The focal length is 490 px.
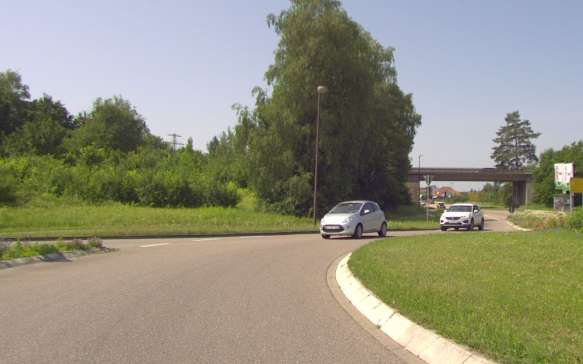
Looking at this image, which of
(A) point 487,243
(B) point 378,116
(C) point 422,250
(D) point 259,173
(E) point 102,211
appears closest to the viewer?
(C) point 422,250

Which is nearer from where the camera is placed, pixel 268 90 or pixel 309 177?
pixel 309 177

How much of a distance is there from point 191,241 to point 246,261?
8.26m

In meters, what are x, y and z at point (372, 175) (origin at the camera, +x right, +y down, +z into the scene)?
(7.80, -0.65, 46.68)

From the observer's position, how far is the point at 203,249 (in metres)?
15.2

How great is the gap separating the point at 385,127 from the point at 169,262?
4187cm

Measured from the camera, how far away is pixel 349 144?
4108cm

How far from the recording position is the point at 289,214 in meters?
37.3

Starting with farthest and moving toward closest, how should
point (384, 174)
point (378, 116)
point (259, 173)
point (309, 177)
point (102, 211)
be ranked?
point (384, 174)
point (378, 116)
point (259, 173)
point (309, 177)
point (102, 211)

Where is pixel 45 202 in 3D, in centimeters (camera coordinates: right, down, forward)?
(-1556, 129, 3348)

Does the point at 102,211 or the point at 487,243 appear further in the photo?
the point at 102,211

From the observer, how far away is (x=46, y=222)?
91.9 feet

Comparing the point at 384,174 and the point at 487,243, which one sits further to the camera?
the point at 384,174

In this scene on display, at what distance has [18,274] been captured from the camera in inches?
406

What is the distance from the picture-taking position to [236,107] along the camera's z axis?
39.9 metres

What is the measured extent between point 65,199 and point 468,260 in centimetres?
3137

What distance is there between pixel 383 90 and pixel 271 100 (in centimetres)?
1074

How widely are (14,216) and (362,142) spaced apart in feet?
80.3

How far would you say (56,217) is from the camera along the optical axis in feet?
98.1

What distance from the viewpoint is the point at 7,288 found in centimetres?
862

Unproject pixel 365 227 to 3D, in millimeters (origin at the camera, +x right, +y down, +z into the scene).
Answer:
(2918, 1733, 19127)

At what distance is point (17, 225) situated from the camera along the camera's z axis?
26.9 metres

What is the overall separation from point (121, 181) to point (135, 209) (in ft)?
8.75
